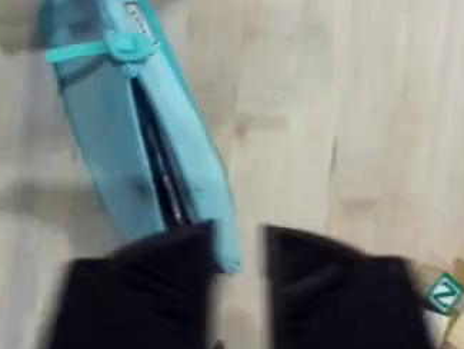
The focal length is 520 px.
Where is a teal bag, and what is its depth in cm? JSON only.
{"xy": [150, 158], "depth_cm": 32.1}
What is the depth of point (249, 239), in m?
0.44
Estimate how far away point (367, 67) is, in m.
0.45
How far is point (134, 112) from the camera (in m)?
0.31
